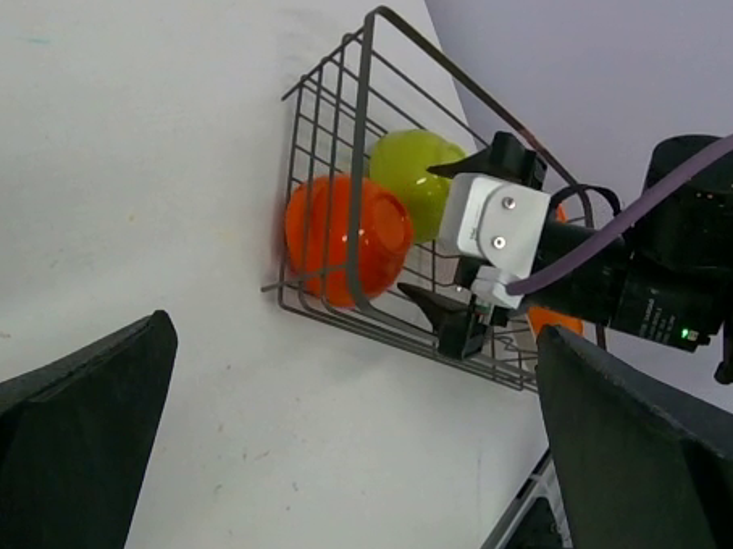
(1) The surface at 347,425 to the surface at 276,296, how far?
(A) 21 centimeters (B) 12 centimeters
Solution: B
(2) How far is the surface at 509,533 from me, looking through this camera?
(A) 66 centimeters (B) 129 centimeters
Solution: A
(3) Depth reading at the surface at 21,280?
(A) 35 centimeters (B) 50 centimeters
Solution: A
(4) Please tell me the depth of the surface at 34,31 as seen from the camera.
(A) 168 centimeters (B) 39 centimeters (C) 81 centimeters (D) 18 centimeters
Solution: B
